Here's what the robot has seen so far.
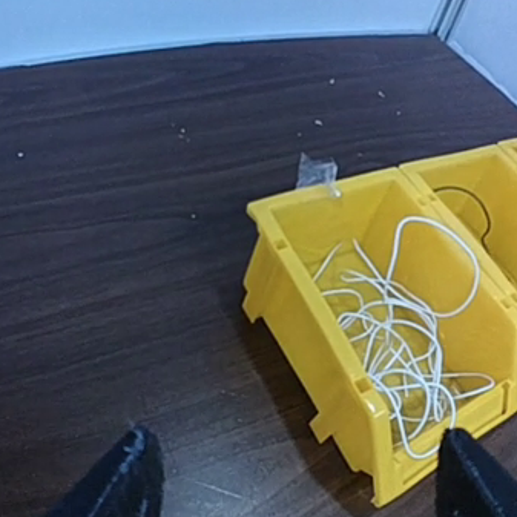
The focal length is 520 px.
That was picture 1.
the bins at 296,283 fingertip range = 17.1 centimetres.
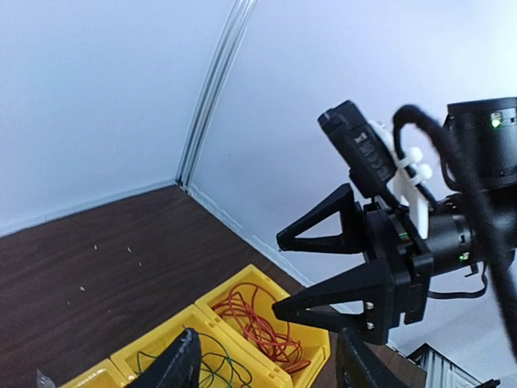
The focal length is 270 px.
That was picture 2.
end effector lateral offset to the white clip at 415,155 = Right: 8.2 centimetres.
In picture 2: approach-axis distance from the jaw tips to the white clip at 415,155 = 7.2 centimetres.
